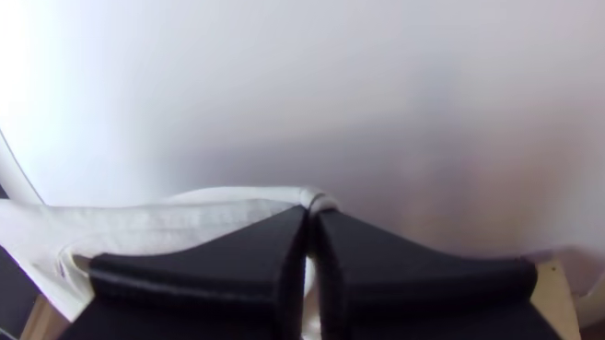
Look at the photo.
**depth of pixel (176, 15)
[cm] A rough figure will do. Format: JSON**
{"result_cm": 40}

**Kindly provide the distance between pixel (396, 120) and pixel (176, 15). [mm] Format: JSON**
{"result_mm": 355}

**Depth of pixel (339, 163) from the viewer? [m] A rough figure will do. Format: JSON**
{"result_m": 0.49}

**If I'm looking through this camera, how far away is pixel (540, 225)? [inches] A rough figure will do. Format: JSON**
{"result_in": 19}

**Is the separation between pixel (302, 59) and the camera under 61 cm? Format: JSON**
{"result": true}

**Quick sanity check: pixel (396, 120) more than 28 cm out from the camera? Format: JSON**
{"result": true}

